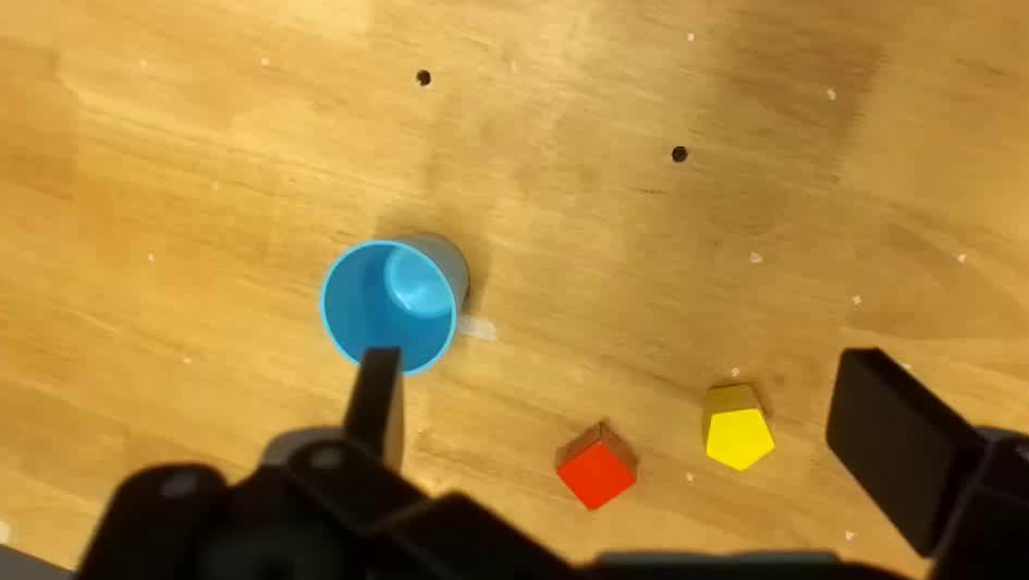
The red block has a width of 4.8 centimeters.
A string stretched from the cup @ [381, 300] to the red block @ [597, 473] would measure 17.3 centimeters.
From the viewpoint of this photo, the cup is 50.3 centimeters away.
